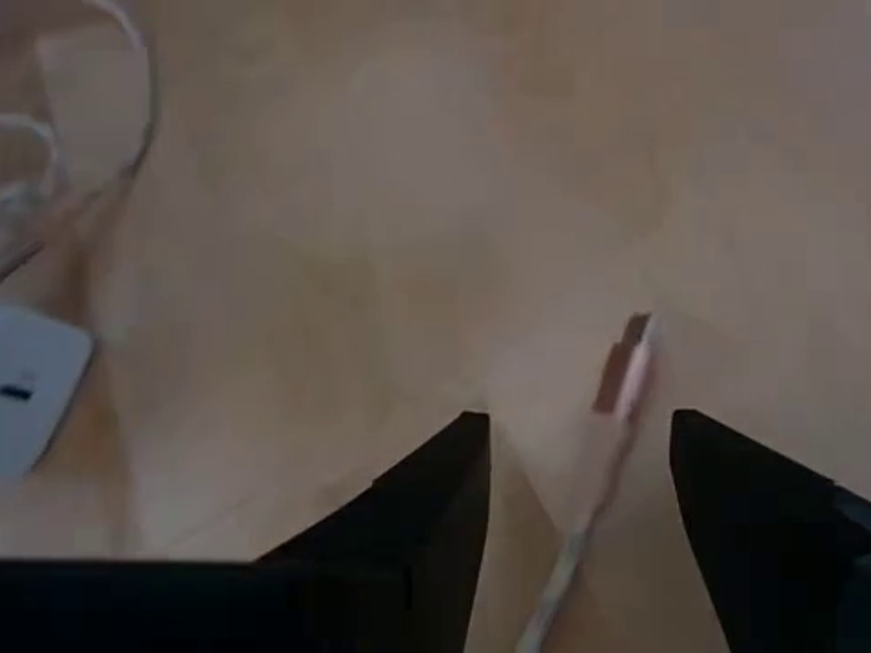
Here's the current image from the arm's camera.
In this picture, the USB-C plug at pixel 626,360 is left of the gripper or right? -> Right.
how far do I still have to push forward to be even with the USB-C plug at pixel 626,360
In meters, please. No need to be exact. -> About 0.03 m.
